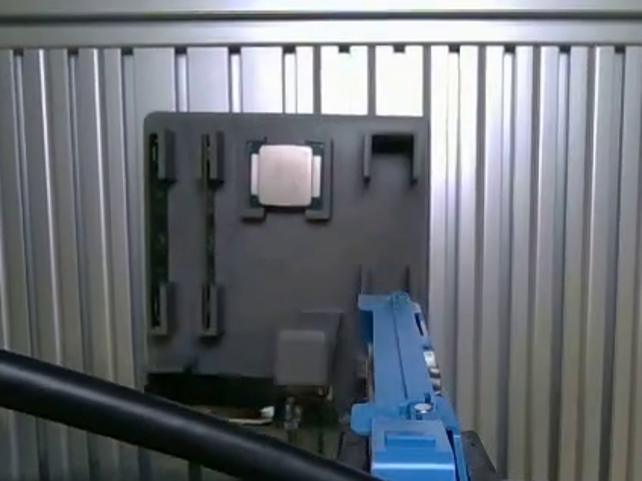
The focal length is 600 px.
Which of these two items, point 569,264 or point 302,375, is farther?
point 569,264

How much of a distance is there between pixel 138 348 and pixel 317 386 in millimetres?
208

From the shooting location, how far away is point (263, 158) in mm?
431

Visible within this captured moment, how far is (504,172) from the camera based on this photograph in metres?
0.44

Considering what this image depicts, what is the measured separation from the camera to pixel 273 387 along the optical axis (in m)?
0.40

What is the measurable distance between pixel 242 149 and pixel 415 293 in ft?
0.54

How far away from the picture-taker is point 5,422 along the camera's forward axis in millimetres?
467

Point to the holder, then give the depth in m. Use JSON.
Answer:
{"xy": [286, 257], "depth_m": 0.441}

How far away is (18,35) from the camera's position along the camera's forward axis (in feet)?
1.52

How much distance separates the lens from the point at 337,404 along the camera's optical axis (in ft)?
1.33

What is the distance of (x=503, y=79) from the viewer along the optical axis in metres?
0.44

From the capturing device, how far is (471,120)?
1.449ft

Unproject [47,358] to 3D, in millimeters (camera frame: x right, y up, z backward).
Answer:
(-209, -91, -465)

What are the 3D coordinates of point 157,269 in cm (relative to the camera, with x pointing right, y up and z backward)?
(-11.6, -2.1, -43.4)

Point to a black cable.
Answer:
[107,410]

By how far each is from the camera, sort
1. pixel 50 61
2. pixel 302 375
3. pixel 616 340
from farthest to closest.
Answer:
pixel 50 61 > pixel 616 340 > pixel 302 375

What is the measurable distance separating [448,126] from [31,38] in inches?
12.30

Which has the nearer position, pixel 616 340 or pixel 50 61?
pixel 616 340
